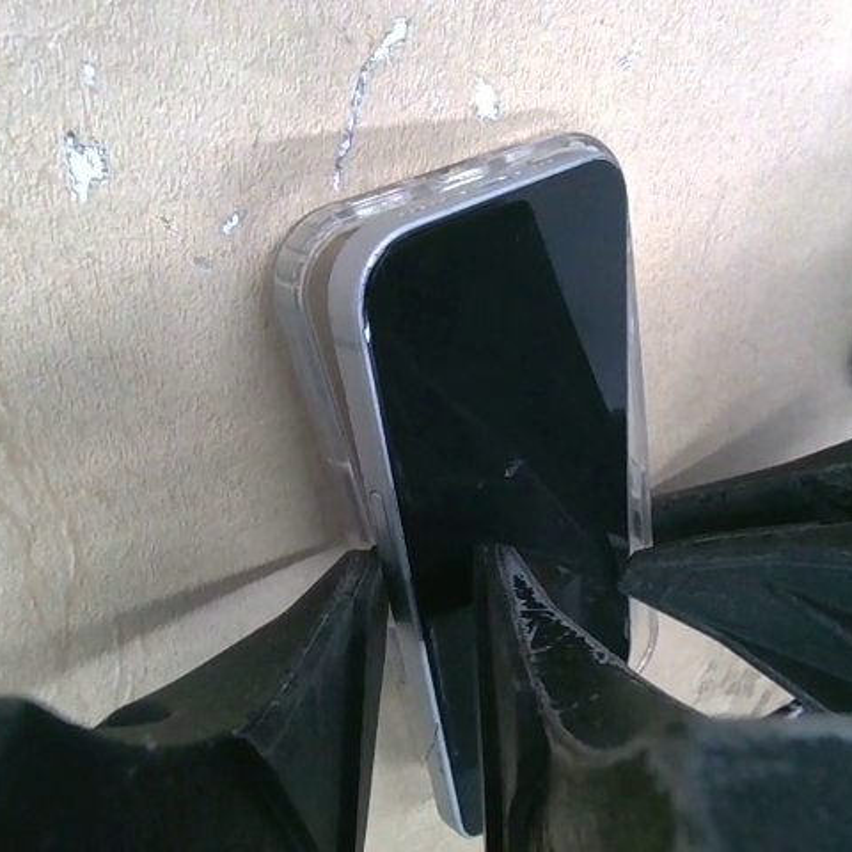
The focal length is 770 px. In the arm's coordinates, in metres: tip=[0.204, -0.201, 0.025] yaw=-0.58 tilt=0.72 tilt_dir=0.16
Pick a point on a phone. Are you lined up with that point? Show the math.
Phone: pixel (453, 279)
Where the gripper would land if it went straight down: (431, 560)
Offset right in the picture ≈ 0.005 m
Offset up in the picture ≈ 0.054 m
Picture right, in the arm's axes = (cos(yaw), sin(yaw)) = (cos(-0.58), sin(-0.58)) = (0.836, -0.548)
Picture up, in the arm's axes = (-sin(yaw), cos(yaw)) = (0.548, 0.836)
Move = offset right · picture right + offset up · picture up = 0.005 · (0.836, -0.548) + 0.054 · (0.548, 0.836) = (0.034, 0.042) m
Target = tip + move = (0.204, -0.201) + (0.034, 0.042) = (0.238, -0.159) m
Length of the move = √(0.034² + 0.042²) = 0.054 m
Lined up (within 0.02 m)? 0.054 ≥ 0.02, so no
